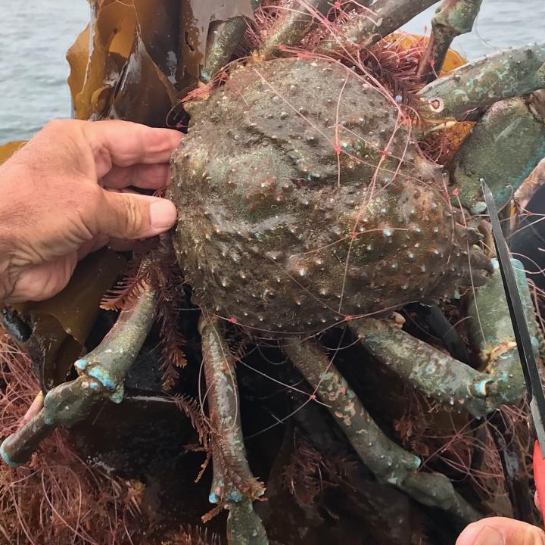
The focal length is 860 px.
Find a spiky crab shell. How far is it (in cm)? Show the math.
Pixel: (308, 200)
Edges: (189, 134), (462, 285)
Apparent size = sqrt((462 - 189)**2 + (285 - 134)**2) = 312 px
Physical size ~ 17.0 cm
Depth = focal length * physical size / apparent size = 860 * 17.0 / 312 = 46.9 cm
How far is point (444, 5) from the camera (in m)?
0.515
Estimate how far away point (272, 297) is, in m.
0.469
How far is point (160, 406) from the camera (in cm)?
53.5
